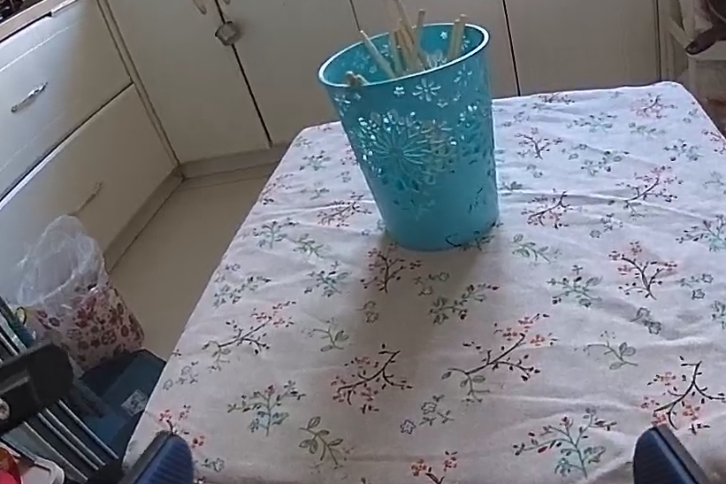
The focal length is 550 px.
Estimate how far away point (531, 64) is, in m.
1.254
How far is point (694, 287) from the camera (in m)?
0.349
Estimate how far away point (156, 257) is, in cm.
141.0
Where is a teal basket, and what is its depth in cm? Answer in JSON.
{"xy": [422, 133], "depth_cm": 37.1}
